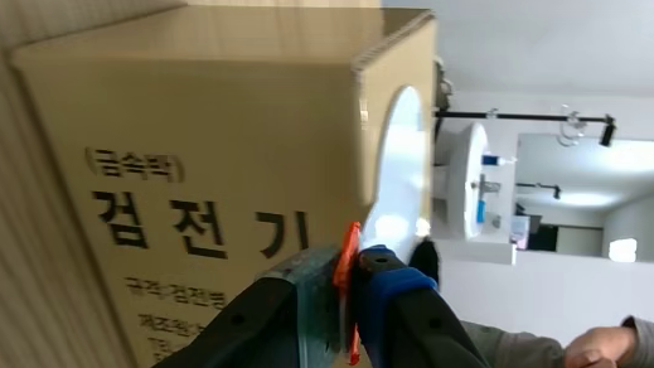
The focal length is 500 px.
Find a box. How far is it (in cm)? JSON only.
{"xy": [214, 131], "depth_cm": 12.6}
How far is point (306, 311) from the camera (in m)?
0.102
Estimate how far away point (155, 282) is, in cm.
16.3
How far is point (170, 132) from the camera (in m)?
0.130
